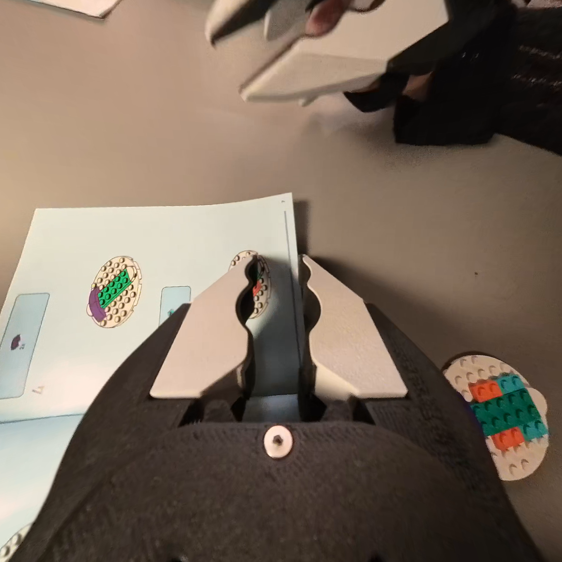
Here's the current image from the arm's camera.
Prompt: Work out how far the round white plate @ (519, 460) is from the camera's viewpoint. (Unit: cm)
Response: 13.2 cm

Prompt: How far is the surface at (347, 313) from where the picture was taken (cm)?
Response: 9.1 cm

Prompt: checking depth order, the surface at (273, 297) or the surface at (271, 192) nearer the camera?
Response: the surface at (273, 297)

Prompt: How distant is the open instruction booklet @ (158, 258) from the surface at (405, 325) (cm)?
Response: 16.5 cm

Prompt: Estimate depth: the open instruction booklet @ (158, 258). (Unit: cm)
Response: 15.2 cm

Prompt: Which of the surface at (59, 404) and the surface at (271, 95) is at the greater distance from the camera?
Response: the surface at (59, 404)

Prompt: How far do you reckon the round white plate @ (519, 460) is from the surface at (273, 297) (cm)?
Response: 16.5 cm

Prompt: Can you tell how far the surface at (267, 117) is from the camera (cm)?
Response: 20.1 cm

